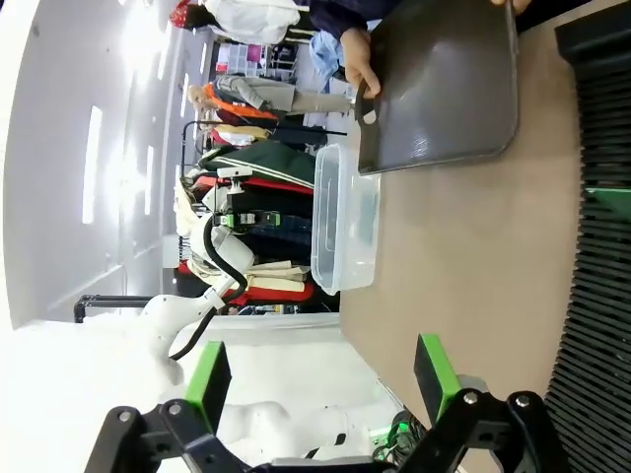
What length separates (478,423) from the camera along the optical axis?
86 millimetres

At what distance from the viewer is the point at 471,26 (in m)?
0.364

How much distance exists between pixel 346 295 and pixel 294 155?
109.0 centimetres

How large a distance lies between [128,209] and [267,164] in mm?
3304

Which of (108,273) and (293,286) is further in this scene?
(108,273)

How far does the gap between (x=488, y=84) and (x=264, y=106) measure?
2943mm

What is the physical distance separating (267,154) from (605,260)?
5.673 ft

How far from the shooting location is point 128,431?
3.19 inches

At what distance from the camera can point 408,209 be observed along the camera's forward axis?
63.9cm

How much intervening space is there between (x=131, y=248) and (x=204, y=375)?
16.201ft

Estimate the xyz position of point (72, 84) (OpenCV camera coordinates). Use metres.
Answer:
(-2.020, -1.322, 2.236)

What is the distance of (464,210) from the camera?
474 mm

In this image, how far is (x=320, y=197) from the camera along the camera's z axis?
35.15 inches

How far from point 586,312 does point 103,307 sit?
2609 mm

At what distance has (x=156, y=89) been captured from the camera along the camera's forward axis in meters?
4.954

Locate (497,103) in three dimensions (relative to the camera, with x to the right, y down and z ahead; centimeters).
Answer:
(21.0, -16.2, 35.4)

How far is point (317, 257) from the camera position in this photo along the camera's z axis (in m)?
0.895

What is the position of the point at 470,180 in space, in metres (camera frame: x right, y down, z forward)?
(0.215, -0.087, 0.458)

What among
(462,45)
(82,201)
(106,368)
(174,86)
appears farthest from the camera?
(174,86)

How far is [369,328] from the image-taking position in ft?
2.662

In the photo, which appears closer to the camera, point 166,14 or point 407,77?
point 407,77

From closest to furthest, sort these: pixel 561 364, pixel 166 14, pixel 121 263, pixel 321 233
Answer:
pixel 561 364 → pixel 321 233 → pixel 121 263 → pixel 166 14

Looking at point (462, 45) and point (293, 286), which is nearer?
point (462, 45)
